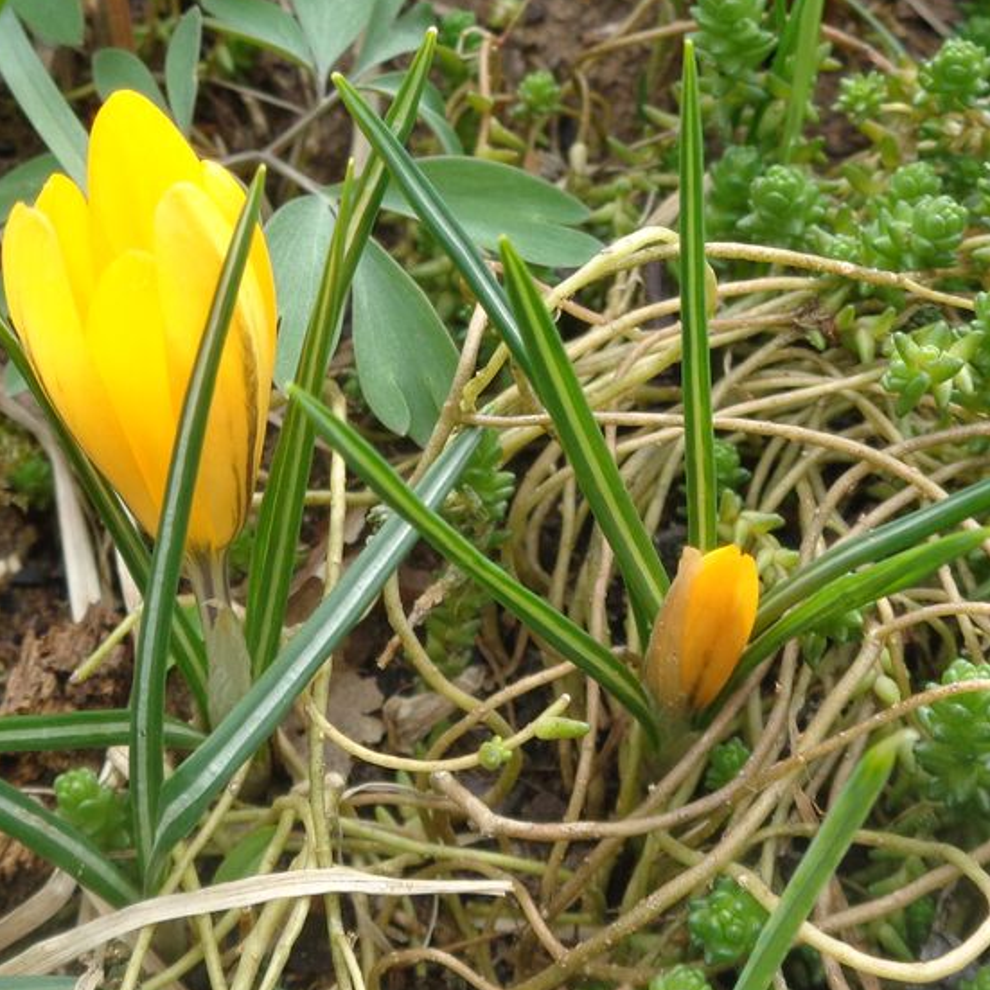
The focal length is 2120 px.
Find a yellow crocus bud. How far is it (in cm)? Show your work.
Location: (144, 313)
Edge pixels: (99, 112), (200, 550)
Apparent span = sqrt((200 - 99)^2 + (550 - 112)^2) = 449 px
Actual span: about 4.2 cm
Distance from the camera = focal length * actual span / apparent span = 2120 * 4.2 / 449 = 19.8 cm
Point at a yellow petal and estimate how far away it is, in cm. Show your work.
Location: (234, 376)
Edge pixels: (184, 185), (232, 538)
Apparent span = sqrt((232 - 184)^2 + (538 - 185)^2) = 356 px
Actual span: about 3.4 cm
Distance from the camera = focal length * actual span / apparent span = 2120 * 3.4 / 356 = 20.2 cm
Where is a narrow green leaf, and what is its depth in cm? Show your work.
Location: (176, 532)
Edge pixels: (146, 884), (257, 175)
Apparent span = sqrt((257 - 146)^2 + (884 - 175)^2) = 718 px
Actual span: about 6.8 cm
Distance from the camera = focal length * actual span / apparent span = 2120 * 6.8 / 718 = 20.1 cm
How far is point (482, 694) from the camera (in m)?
0.249
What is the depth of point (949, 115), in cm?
27.0
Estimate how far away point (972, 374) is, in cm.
24.0
